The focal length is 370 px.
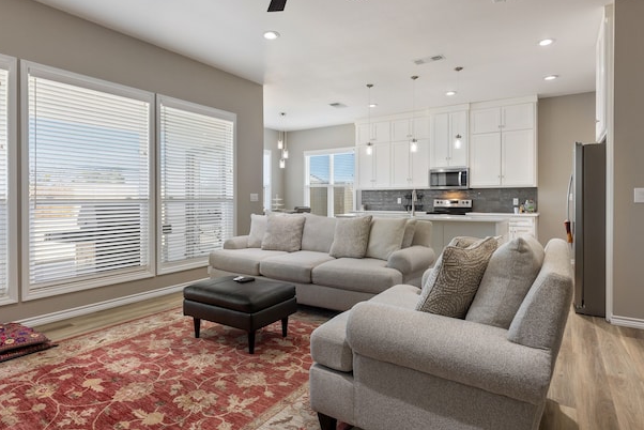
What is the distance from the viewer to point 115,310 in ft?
12.7

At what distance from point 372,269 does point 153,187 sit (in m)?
2.79

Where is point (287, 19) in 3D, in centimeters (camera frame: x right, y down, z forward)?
(-34, -193, 365)

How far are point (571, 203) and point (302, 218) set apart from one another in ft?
9.84

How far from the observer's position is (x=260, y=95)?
5.82 metres

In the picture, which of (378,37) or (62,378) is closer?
(62,378)

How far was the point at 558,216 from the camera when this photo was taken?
247 inches

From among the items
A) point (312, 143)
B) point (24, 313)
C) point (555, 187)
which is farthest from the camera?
point (312, 143)

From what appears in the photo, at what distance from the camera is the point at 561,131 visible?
625 centimetres

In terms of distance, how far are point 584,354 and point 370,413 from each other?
209 centimetres

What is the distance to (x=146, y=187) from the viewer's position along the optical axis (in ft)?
14.2

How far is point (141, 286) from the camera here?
4.29 meters

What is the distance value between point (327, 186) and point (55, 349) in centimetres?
672

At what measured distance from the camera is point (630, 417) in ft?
6.32

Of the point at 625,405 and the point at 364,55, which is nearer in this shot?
the point at 625,405

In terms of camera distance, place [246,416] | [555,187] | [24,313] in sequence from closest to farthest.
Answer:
[246,416], [24,313], [555,187]

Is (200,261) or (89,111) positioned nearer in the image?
(89,111)

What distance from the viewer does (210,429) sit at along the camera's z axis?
72.5 inches

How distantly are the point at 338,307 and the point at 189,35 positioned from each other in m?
3.31

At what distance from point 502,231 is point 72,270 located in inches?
189

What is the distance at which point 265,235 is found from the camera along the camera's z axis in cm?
452

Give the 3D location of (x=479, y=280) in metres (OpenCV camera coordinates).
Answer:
(0.69, 0.29, 1.61)

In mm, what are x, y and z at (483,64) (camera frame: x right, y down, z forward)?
(2122, -1981, 4818)
